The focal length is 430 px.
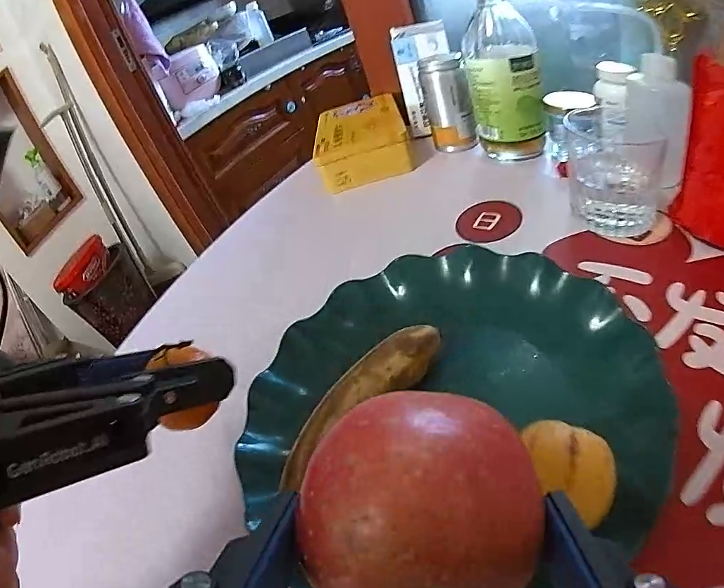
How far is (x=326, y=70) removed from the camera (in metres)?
1.50

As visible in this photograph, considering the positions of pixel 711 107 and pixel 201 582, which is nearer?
pixel 201 582

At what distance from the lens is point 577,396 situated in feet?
0.68

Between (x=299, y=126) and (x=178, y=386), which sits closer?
(x=178, y=386)

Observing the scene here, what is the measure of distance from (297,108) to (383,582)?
1.58 meters

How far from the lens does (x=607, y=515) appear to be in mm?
149

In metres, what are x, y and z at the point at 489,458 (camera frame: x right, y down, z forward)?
(0.028, 0.036, 0.088)

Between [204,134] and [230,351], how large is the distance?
1062 mm

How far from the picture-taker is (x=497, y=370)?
0.777 feet

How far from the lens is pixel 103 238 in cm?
123.3

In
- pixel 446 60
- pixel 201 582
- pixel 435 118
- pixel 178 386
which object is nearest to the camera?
pixel 201 582

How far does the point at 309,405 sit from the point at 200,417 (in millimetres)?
92

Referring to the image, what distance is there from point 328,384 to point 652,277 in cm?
24.0

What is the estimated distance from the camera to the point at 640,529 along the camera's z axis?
0.13 metres

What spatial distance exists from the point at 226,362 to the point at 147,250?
139.7 cm

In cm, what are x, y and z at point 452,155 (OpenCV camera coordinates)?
(9.7, -16.2, 46.9)

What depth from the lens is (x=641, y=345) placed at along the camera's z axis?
0.650 ft

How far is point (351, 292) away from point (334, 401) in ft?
0.32

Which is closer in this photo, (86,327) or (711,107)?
(711,107)

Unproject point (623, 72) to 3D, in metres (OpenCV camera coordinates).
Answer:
(0.236, -0.233, 0.324)

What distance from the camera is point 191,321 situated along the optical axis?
0.40 metres

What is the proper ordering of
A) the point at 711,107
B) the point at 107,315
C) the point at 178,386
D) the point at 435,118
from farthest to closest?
the point at 107,315, the point at 435,118, the point at 711,107, the point at 178,386

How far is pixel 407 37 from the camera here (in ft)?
1.51
